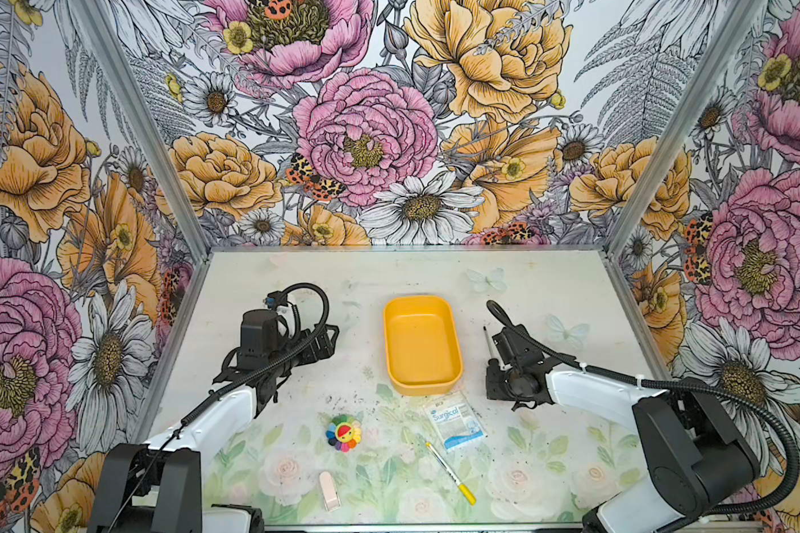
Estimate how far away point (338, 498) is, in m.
0.795
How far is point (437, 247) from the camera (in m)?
1.292
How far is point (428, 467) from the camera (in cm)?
85.2
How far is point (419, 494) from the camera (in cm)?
82.2
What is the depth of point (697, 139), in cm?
94.4
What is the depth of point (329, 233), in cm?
124.2
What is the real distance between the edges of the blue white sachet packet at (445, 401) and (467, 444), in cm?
9.8
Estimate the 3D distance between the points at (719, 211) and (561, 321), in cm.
39.7
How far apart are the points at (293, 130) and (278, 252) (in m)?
0.371
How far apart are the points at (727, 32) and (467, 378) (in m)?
0.847
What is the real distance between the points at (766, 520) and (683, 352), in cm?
34.7
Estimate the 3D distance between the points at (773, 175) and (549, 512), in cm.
72.5
